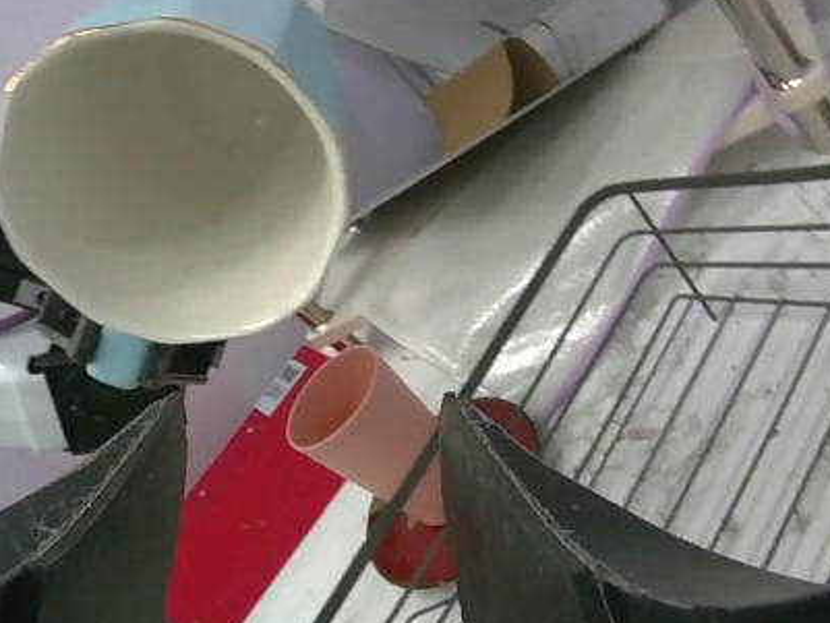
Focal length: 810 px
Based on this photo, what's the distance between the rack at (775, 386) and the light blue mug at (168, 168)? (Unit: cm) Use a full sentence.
The distance separating the rack at (775, 386) and the light blue mug at (168, 168) is roughly 41.1cm.
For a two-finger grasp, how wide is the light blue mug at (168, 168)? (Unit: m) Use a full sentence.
The physical width of the light blue mug at (168, 168) comes out to 0.088m.
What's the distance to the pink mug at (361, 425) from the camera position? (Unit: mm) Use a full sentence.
In this image, the depth of the pink mug at (361, 425) is roughly 527mm.
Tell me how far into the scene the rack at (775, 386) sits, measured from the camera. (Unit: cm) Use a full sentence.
The camera is separated from the rack at (775, 386) by 47.3cm.
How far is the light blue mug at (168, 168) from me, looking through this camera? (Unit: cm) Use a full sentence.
The distance between the lens and the light blue mug at (168, 168) is 21.1cm.
